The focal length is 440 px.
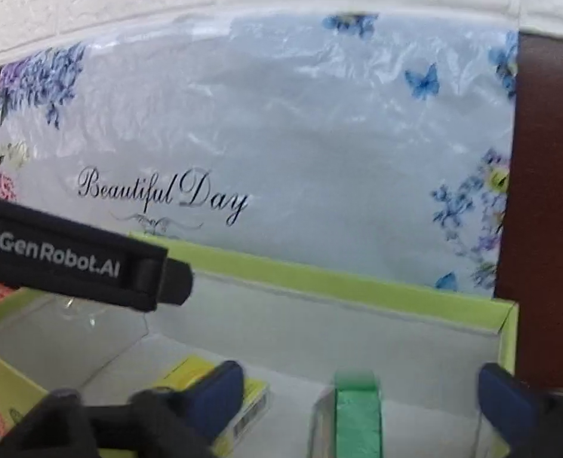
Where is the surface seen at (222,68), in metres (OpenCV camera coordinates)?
(-0.039, -0.100, 0.266)

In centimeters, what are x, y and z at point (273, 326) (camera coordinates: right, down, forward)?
(-0.6, 6.4, 28.8)

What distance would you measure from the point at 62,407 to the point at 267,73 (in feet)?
0.717

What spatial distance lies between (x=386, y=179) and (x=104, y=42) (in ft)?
0.798

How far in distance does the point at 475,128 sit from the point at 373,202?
70 mm

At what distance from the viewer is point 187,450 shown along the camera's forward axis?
70 mm

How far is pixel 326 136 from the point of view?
24.8 centimetres

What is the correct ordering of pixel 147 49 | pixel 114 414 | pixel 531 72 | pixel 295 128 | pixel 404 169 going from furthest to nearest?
pixel 147 49 > pixel 295 128 > pixel 404 169 > pixel 531 72 > pixel 114 414

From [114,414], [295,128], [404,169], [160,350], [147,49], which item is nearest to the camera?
[114,414]

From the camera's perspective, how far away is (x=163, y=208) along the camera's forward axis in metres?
0.314

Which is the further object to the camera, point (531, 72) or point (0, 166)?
point (0, 166)

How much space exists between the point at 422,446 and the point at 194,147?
0.236m

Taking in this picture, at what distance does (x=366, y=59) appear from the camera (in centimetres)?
22.7

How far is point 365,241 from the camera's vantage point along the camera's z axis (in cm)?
25.3

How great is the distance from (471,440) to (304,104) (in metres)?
0.222

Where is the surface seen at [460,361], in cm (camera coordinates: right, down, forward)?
(10.2, 7.6, 23.3)

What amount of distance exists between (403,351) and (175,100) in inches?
8.58

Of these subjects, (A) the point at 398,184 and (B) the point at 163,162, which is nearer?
(A) the point at 398,184

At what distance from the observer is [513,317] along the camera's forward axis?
0.668 ft

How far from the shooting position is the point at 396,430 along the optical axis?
0.246 meters

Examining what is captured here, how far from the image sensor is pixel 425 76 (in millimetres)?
216

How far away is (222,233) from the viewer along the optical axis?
0.965 feet

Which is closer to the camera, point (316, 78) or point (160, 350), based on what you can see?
point (316, 78)
